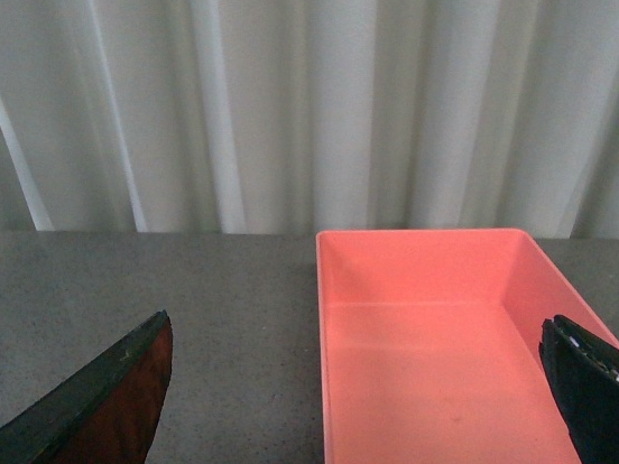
From where the camera is, is pixel (111, 61) the more distant one compared to pixel (470, 176)? Answer in JSON. -> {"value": false}
Estimate the true distance between pixel (470, 176) and pixel (108, 326). Give it in centimeters. Answer in JSON. -> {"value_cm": 54.2}
Using depth, how far is pixel (519, 84) from pixel (111, 61)? Give it in centimeters. Answer in JSON. -> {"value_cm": 55.6}
